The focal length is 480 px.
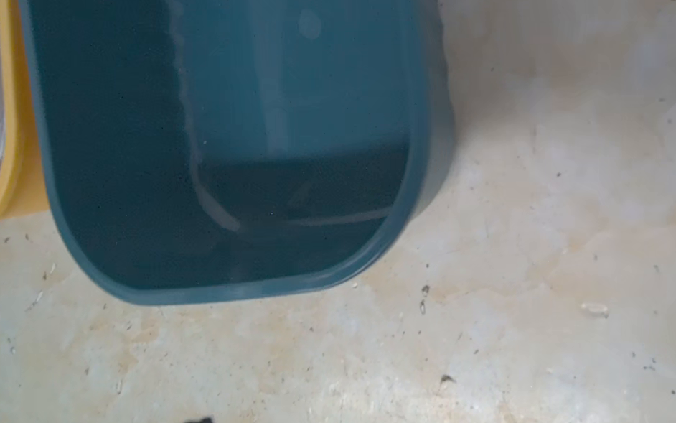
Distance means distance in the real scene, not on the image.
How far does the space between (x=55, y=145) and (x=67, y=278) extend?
0.133m

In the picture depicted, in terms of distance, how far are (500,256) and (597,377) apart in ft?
0.183

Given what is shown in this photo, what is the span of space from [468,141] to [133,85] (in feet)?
0.498

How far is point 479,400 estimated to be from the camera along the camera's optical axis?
202mm

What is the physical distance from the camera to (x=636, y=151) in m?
0.156

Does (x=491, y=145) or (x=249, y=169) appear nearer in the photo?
(x=491, y=145)

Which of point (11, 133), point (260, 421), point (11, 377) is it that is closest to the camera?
point (11, 133)

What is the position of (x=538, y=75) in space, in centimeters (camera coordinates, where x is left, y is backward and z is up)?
(-7.8, -17.1, 4.8)

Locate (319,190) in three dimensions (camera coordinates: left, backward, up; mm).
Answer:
(6, -227, 9)

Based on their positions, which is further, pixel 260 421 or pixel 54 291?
pixel 54 291

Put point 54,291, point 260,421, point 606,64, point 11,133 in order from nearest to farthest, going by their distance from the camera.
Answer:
point 606,64
point 11,133
point 260,421
point 54,291

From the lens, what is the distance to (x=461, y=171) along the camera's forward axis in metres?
0.193

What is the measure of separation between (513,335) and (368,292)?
0.066 metres

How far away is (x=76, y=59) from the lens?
0.223 m

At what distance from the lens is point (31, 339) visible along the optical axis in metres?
0.350

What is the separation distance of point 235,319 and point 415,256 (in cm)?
10.4

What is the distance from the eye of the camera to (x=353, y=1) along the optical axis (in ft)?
0.675

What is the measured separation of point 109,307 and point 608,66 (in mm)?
284

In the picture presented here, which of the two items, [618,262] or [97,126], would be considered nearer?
[618,262]

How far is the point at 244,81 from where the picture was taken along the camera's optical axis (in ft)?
0.787

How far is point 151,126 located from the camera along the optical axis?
0.799 ft

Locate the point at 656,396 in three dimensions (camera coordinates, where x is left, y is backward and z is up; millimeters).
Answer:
(-118, -165, -64)

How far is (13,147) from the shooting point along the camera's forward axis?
0.740ft
